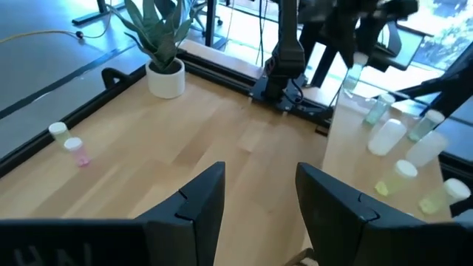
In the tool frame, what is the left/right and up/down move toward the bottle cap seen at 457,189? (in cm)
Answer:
Right: 27cm, down: 12cm
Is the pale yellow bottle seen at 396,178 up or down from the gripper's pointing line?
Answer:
Down
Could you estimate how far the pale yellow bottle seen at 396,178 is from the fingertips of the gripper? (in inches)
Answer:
12in
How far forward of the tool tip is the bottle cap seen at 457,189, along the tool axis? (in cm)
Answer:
17cm
